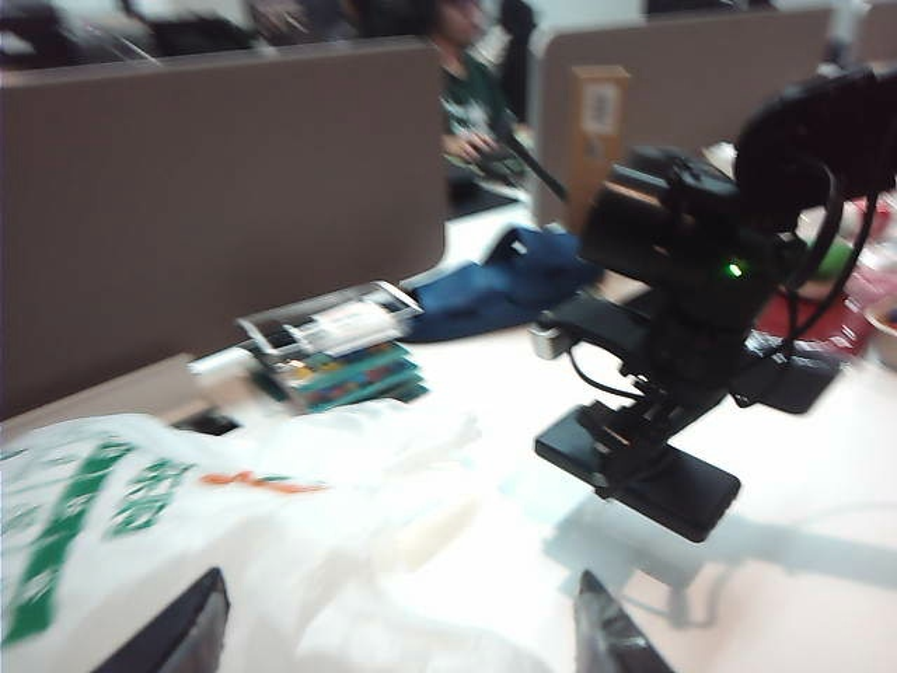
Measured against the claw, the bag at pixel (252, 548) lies left.
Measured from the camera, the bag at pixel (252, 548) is 0.282 meters away.
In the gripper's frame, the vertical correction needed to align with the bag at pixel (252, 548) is 0.139 meters down.
